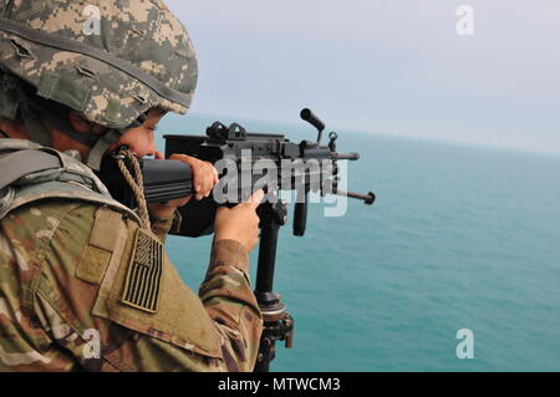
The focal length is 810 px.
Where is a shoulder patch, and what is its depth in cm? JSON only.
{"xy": [144, 274], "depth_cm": 89.2}
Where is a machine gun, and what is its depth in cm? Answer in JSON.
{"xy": [268, 212], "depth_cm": 171.2}
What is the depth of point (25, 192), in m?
0.865
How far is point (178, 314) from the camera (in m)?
0.907
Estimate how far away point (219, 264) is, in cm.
110.4
